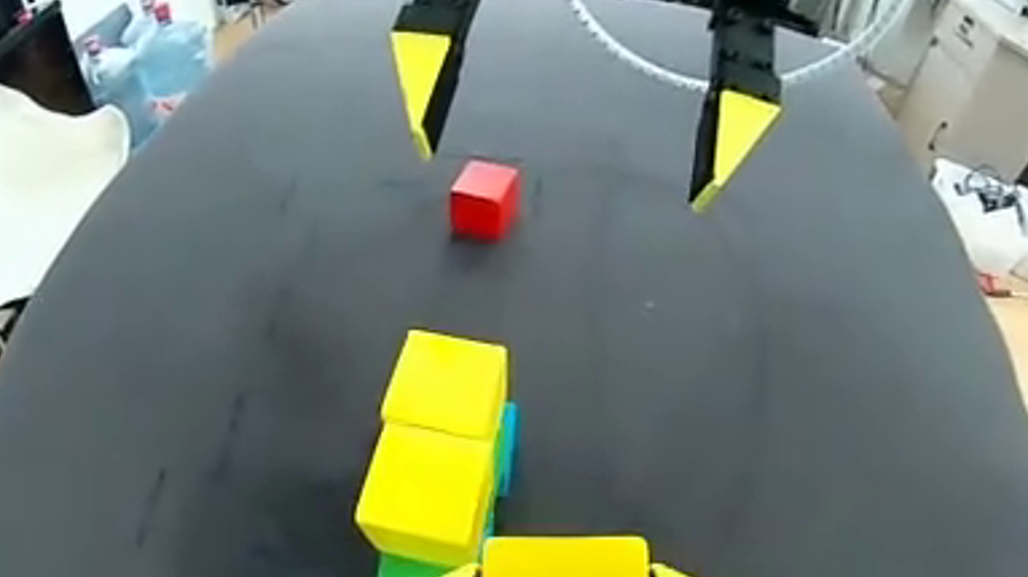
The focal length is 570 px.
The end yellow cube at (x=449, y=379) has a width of 34 millimetres.
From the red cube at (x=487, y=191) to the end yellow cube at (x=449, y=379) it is 164 millimetres.
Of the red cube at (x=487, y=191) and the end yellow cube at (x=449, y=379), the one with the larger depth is the red cube.
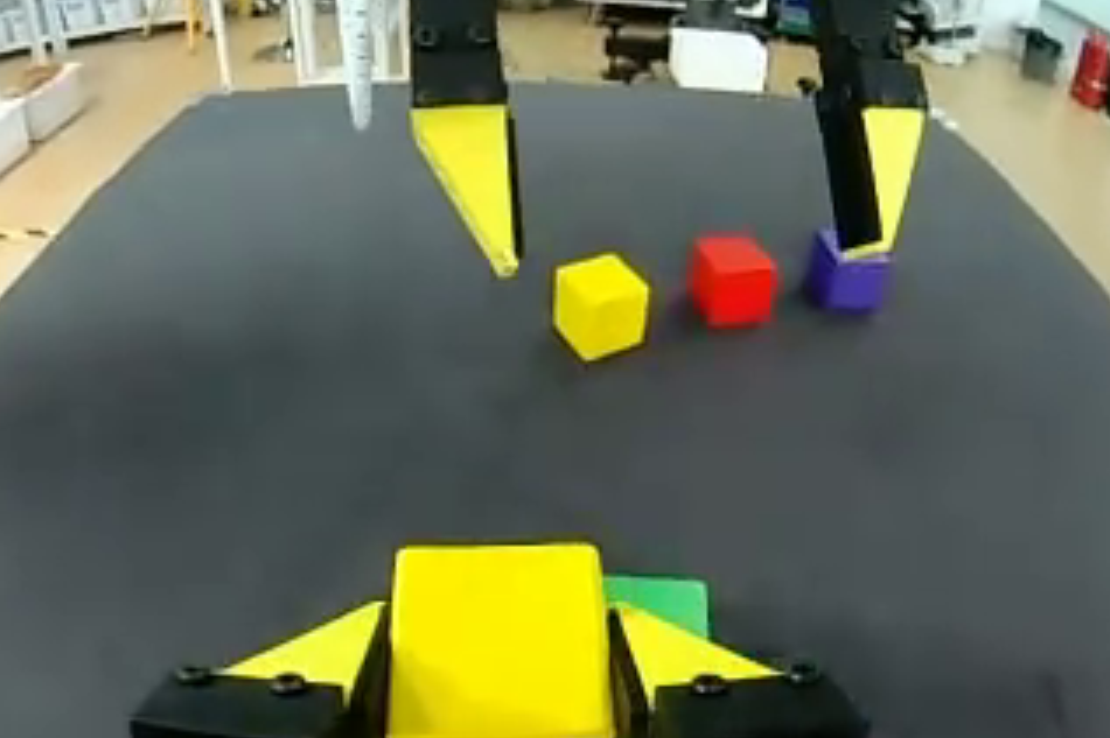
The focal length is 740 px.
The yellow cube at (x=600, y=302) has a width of 39 millimetres.
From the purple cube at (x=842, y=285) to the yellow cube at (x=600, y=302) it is 131 millimetres.
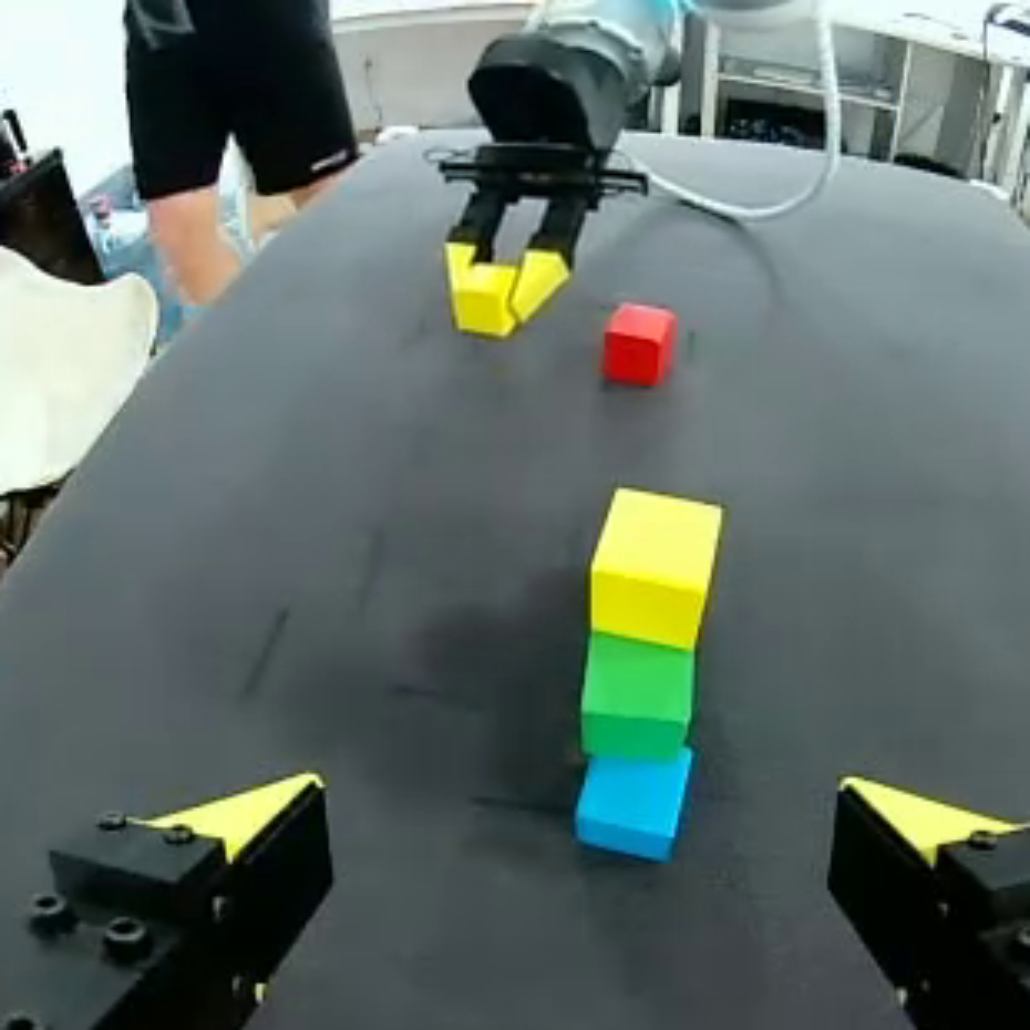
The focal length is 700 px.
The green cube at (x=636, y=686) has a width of 30 millimetres.
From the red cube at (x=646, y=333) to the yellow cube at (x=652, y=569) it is 204 millimetres.
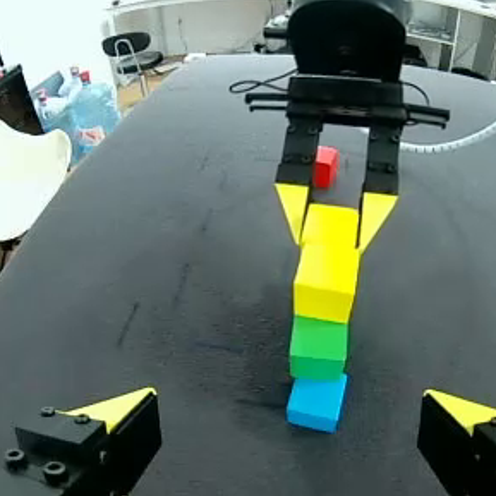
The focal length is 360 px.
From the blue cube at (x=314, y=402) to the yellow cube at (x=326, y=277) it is 74 millimetres.
